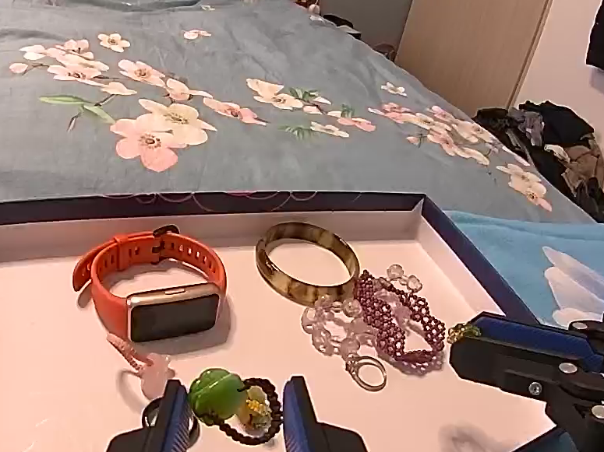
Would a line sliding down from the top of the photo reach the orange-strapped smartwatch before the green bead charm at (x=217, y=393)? yes
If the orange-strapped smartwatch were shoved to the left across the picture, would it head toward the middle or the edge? the edge
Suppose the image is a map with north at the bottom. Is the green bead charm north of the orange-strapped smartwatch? yes
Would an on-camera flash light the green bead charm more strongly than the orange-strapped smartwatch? yes
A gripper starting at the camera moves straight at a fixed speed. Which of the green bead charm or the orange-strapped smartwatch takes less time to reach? the green bead charm
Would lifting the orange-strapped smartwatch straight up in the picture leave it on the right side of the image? no
